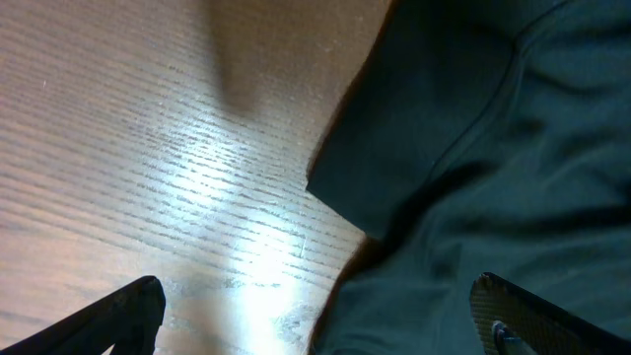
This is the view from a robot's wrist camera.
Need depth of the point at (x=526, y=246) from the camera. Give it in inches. 8.6
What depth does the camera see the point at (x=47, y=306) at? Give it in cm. 19.1
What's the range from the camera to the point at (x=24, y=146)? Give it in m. 0.153
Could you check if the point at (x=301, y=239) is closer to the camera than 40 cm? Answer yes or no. yes
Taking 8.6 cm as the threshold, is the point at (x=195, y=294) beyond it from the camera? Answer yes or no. yes
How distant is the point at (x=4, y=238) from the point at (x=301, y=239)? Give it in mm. 160
